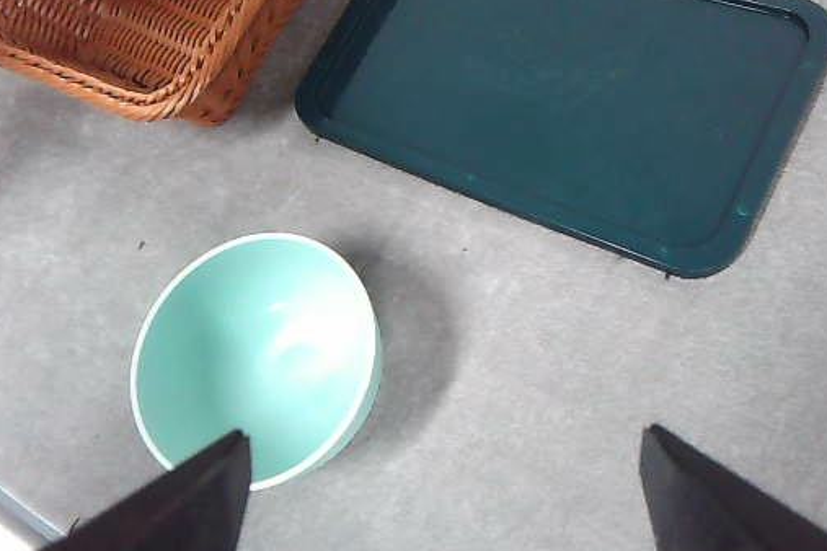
Query: A vertical line starts at the photo's centre and slides sideways. To cross the teal bowl near (260, 343) before reaching a side edge, which way should it slide, right or left?
Result: left
Query: Suppose the lens faces south horizontally: is the teal bowl near (260, 343) more to the west or east of the image centre?
Result: east
Query: Would you be wrong to say the dark tray near (612, 98) is in neither the centre nor the right of the picture?
Result: yes
